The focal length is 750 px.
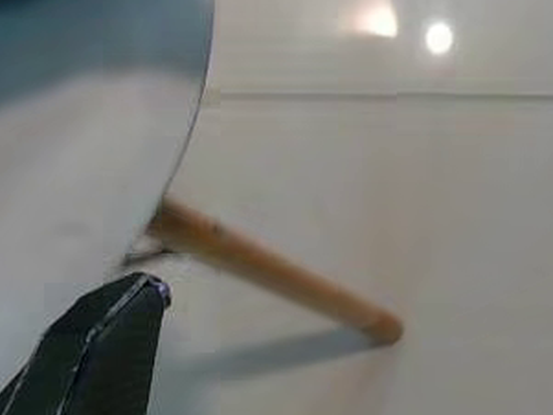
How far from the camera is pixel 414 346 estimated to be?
578mm

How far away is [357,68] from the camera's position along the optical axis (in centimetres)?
75.2

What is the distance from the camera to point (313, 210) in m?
0.675

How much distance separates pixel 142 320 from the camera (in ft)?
0.344

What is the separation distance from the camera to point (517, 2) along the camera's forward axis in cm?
73.4

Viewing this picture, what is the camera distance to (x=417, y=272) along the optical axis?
60.8cm

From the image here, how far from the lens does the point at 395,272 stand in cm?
61.5
